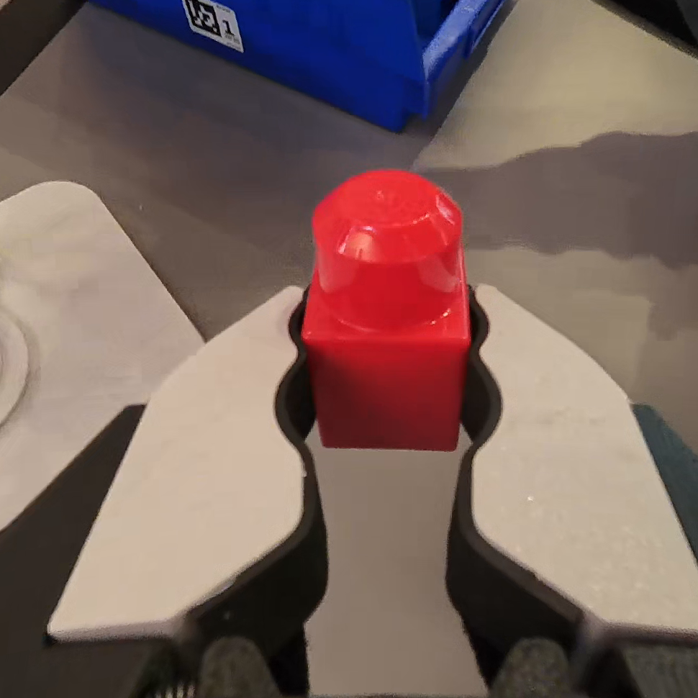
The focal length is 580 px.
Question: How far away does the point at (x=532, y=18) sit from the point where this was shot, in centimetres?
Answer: 41.0 centimetres.

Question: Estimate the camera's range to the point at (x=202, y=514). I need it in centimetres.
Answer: 7.6 centimetres.

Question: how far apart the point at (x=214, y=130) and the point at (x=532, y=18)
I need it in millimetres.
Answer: 245 millimetres.

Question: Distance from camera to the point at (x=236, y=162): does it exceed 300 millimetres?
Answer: Yes.

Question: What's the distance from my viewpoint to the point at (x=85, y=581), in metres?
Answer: 0.069 metres.

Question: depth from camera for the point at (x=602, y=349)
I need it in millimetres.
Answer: 308 millimetres.

